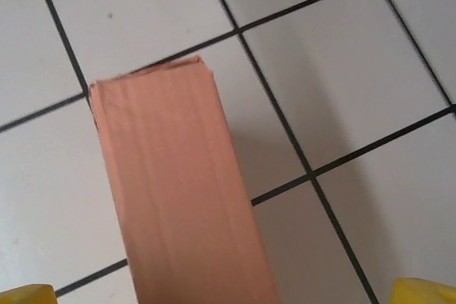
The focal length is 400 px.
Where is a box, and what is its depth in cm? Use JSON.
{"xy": [178, 232], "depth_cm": 12.2}
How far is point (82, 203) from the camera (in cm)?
22.3
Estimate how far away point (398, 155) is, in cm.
23.5
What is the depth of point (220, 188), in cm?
12.5
